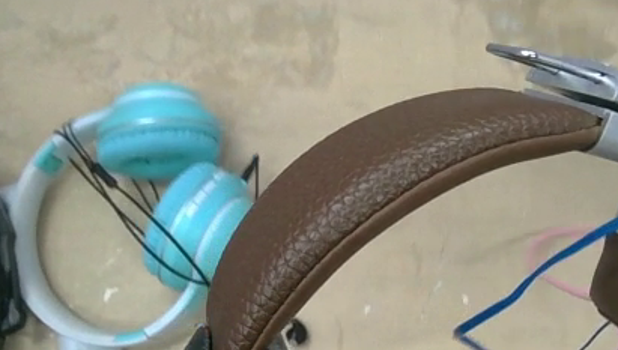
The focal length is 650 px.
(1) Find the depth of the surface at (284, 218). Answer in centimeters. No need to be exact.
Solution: roughly 12cm
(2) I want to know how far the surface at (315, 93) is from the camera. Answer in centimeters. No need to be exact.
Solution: roughly 53cm
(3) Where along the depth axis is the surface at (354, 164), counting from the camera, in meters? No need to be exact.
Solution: roughly 0.11m
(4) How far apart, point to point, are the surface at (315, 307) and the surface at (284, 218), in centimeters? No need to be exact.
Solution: roughly 36cm
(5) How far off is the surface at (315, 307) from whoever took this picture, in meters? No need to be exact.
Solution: roughly 0.47m
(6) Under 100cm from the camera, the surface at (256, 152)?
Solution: yes
